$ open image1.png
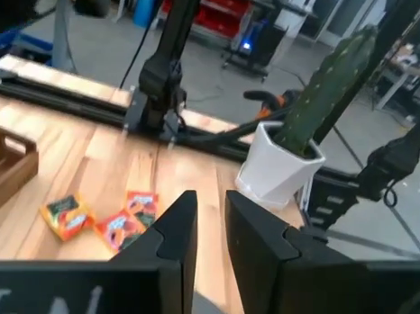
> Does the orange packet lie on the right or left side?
left
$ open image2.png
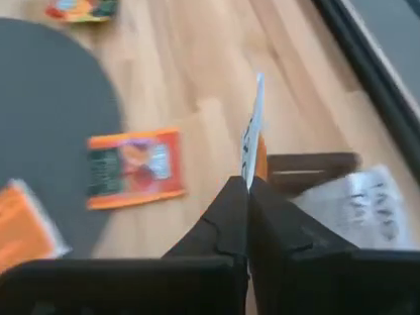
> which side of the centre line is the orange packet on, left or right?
left
